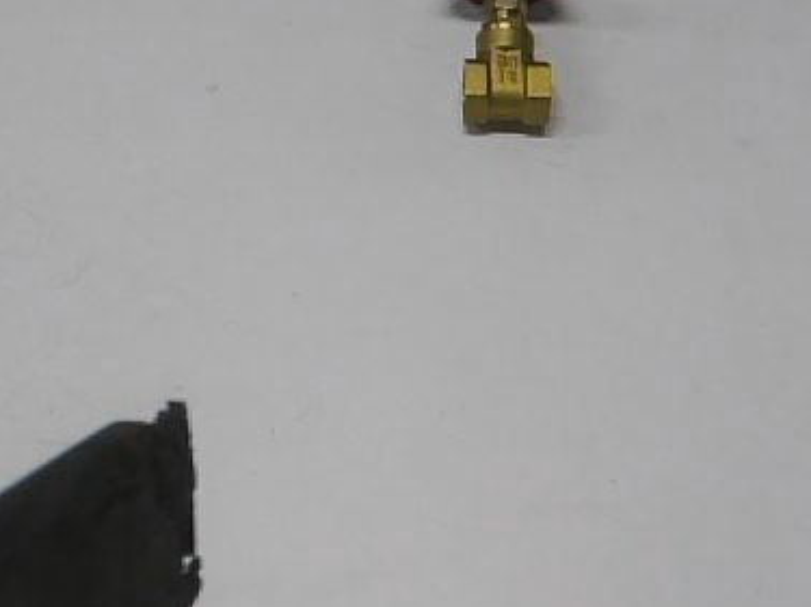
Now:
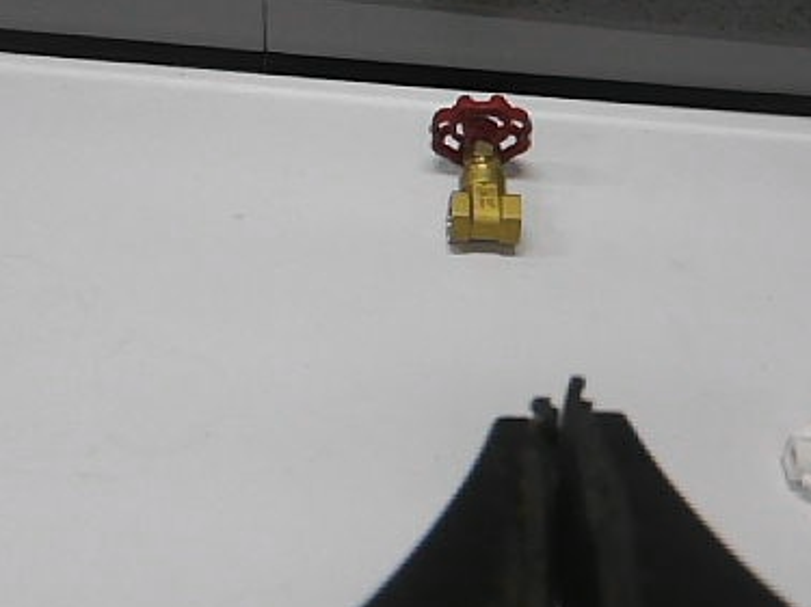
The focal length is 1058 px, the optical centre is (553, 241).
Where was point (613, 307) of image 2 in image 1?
[658, 206]
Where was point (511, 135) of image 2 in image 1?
out of view
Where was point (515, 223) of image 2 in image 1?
[543, 101]
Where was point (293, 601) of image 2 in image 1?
[276, 602]
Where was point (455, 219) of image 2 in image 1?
[469, 97]
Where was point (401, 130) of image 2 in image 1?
out of view
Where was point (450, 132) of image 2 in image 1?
out of view
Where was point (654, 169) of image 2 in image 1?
[721, 2]
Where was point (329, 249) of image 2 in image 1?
[321, 131]
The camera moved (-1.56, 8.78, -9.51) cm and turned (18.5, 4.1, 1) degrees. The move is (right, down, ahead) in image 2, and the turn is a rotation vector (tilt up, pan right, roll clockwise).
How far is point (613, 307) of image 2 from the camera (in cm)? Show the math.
Same point in image 1: (658, 206)
Lens distortion: small
Without the rotation = (658, 206) rotated by (-18.5, -4.1, -1) degrees = (587, 555)
Parallax in y = 555 − 307 = 248 px
Pixels from centre = 555 − 241 = 314 px
Depth = (focal length × move down − pixels from centre × move ahead) / parallax = (1058 × 8.78 − 314 × (-9.51)) / 248 = (9289.24 − (-2986.14)) / 248 = 12275.38 / 248 = 49.5 cm
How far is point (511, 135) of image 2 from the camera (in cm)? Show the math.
Same point in image 1: out of view, so can't triangulate
Estimated depth ≈ 53.8 cm
